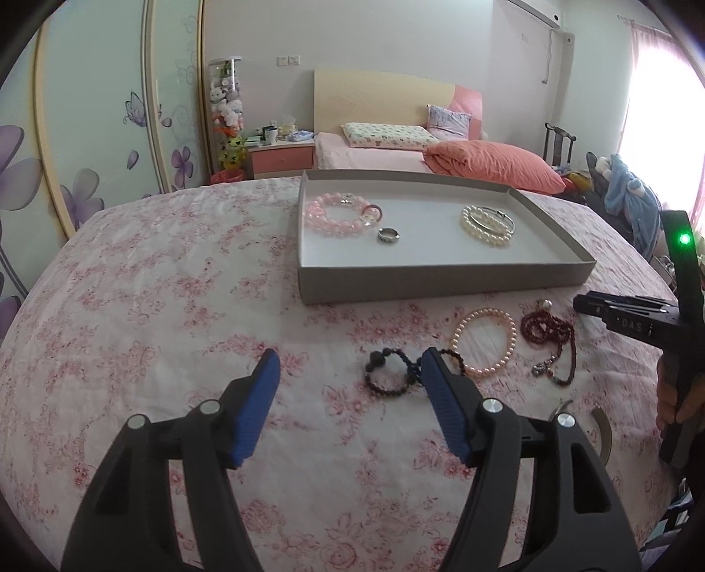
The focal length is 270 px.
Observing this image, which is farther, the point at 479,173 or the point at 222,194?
the point at 479,173

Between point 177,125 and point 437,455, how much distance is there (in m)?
1.917

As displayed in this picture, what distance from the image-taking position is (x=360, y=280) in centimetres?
18.8

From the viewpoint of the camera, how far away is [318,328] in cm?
18.5

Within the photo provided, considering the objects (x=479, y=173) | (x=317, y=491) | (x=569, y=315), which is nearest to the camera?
(x=317, y=491)

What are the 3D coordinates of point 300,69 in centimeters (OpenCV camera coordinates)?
(-39.3, -168.0, 155.7)

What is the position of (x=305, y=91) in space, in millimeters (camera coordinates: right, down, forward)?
(-358, -1530, 1694)

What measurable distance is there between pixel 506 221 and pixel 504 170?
100.4 cm

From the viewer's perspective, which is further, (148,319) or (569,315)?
(569,315)

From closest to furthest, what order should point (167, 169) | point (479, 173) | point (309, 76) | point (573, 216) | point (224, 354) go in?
point (224, 354), point (573, 216), point (479, 173), point (167, 169), point (309, 76)

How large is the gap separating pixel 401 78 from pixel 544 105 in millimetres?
1788

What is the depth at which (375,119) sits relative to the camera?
187.7 cm

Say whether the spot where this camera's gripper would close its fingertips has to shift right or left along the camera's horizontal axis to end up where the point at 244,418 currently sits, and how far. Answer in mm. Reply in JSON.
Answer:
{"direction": "left", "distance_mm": 33}

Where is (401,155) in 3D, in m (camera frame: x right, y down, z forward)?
(0.313, -0.826, 1.544)

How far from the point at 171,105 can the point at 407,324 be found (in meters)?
1.801

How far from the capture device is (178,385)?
0.461 ft

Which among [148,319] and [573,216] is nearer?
[148,319]

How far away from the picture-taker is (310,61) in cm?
152.6

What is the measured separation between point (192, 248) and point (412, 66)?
2363mm

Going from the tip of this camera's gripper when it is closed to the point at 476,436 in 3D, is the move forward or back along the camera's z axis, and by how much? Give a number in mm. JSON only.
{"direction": "back", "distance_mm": 67}

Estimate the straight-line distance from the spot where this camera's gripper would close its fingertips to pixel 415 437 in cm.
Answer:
6.0

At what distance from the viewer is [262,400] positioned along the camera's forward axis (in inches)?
3.56

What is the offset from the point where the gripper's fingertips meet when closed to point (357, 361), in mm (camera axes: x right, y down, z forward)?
(4, 12, 37)

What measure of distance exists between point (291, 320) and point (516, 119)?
309.6 centimetres

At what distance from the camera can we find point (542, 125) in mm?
2065

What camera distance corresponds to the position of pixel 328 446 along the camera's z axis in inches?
4.94

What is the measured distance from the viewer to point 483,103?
1.898m
